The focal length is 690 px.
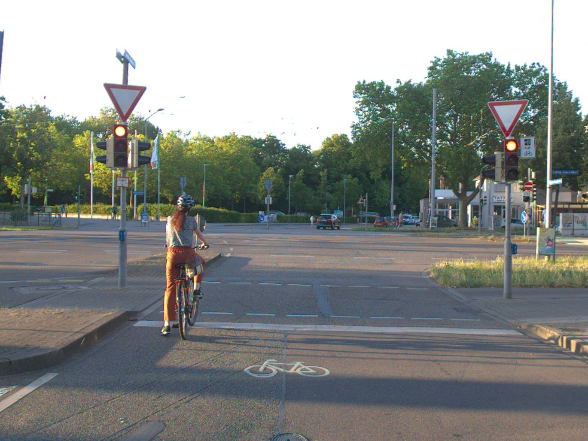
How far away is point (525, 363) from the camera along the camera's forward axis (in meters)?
7.70

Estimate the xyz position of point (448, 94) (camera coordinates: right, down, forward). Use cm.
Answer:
(1399, -1089, 6210)

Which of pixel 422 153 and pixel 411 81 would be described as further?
pixel 411 81

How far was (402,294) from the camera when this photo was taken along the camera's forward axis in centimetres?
1454

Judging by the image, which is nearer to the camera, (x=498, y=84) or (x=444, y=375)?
(x=444, y=375)

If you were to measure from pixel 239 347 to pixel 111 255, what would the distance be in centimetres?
1618

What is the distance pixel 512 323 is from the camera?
1082cm

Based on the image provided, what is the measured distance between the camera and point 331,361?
7.72 metres

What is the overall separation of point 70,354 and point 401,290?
928cm

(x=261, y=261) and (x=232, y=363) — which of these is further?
(x=261, y=261)

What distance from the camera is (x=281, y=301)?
13.0m

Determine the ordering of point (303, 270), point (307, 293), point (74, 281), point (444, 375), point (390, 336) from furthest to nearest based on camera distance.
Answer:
point (303, 270) → point (74, 281) → point (307, 293) → point (390, 336) → point (444, 375)

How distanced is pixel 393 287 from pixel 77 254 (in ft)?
41.7

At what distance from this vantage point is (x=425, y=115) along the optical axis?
65.8m

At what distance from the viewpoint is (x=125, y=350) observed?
26.8 ft

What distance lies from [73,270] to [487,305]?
11.1m

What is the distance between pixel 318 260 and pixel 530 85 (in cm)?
5356

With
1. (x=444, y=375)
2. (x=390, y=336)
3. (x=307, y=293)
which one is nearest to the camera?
(x=444, y=375)

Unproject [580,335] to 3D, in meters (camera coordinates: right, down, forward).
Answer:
(3.72, 1.42, 8.87)

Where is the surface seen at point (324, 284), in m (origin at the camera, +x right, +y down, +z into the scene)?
(0.72, 1.41, 16.15)

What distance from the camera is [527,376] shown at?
6.96 meters

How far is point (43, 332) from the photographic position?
27.4ft

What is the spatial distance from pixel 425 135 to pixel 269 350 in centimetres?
5787
